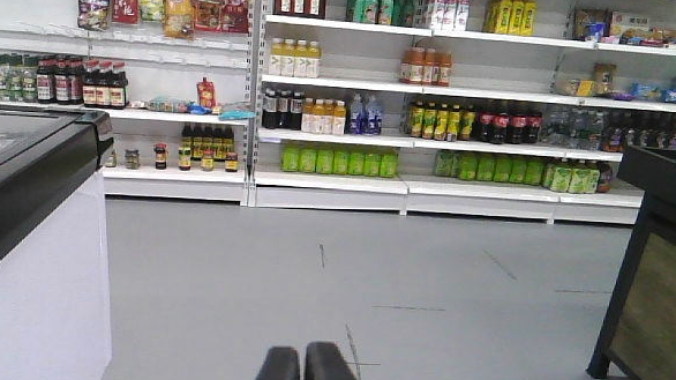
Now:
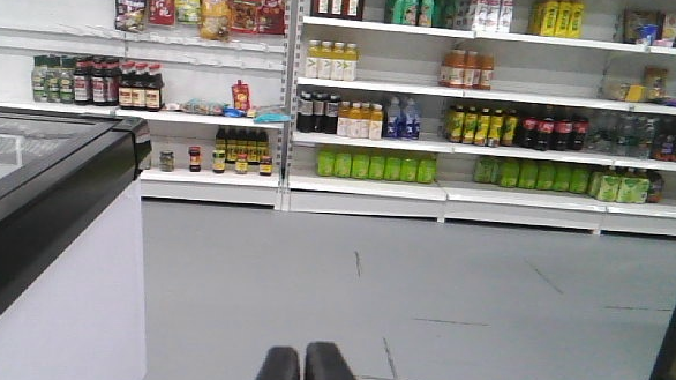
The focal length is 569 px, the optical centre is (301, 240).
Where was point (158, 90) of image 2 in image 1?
[122, 88]
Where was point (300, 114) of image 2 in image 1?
[265, 111]
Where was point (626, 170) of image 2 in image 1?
[578, 161]
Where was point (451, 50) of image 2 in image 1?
[411, 47]
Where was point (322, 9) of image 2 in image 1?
[285, 8]
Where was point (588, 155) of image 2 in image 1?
[542, 148]
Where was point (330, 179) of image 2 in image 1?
[295, 175]
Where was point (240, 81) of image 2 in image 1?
[205, 79]
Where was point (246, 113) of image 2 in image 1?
[211, 111]
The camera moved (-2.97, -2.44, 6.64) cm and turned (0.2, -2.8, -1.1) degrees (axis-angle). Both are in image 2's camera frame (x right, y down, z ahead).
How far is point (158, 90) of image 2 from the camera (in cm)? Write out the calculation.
Same point in image 1: (122, 88)
Lens distortion: small
Without the rotation = (122, 88) rotated by (-0.2, 2.8, 1.1) degrees = (155, 89)
Shift in x = 155 - 158 = -3 px, too small to triangulate
Depth ~ 300.6 cm
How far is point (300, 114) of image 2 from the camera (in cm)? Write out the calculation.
Same point in image 1: (265, 111)
Lens distortion: small
Without the rotation = (265, 111) rotated by (-0.2, 2.8, 1.1) degrees = (295, 113)
Shift in x = 295 - 300 = -5 px, too small to triangulate
Depth ~ 313.3 cm
